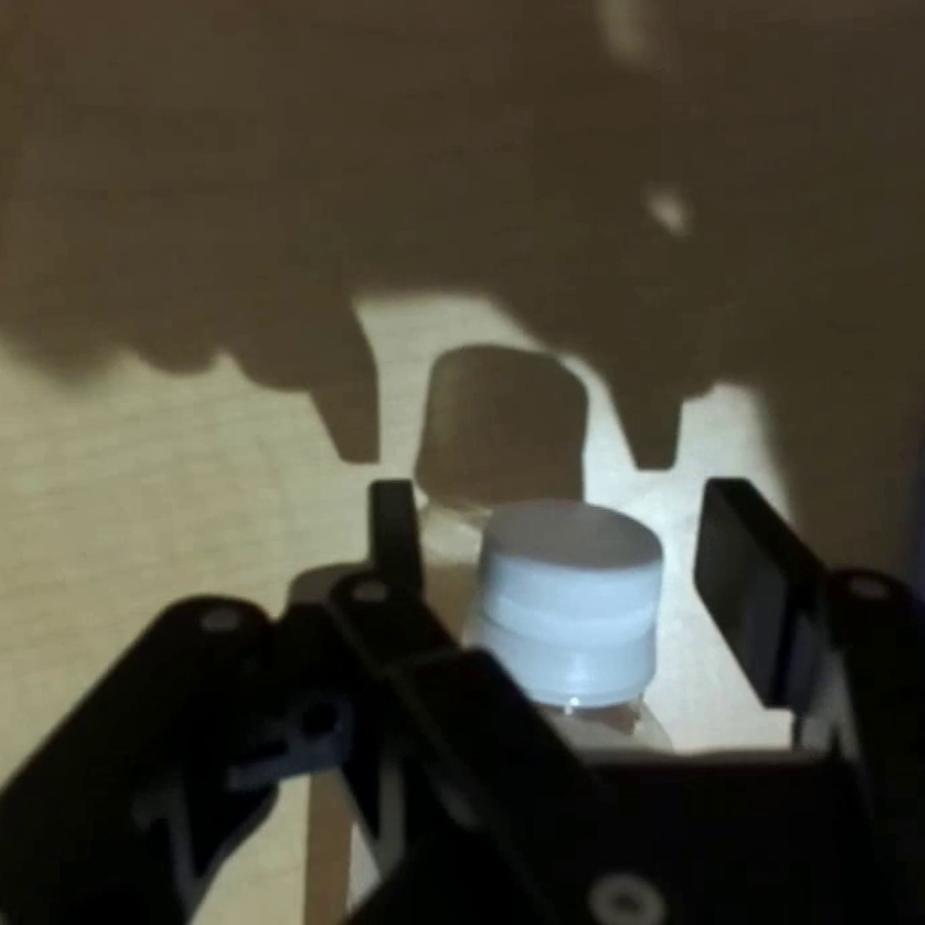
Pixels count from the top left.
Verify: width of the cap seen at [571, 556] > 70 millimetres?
no
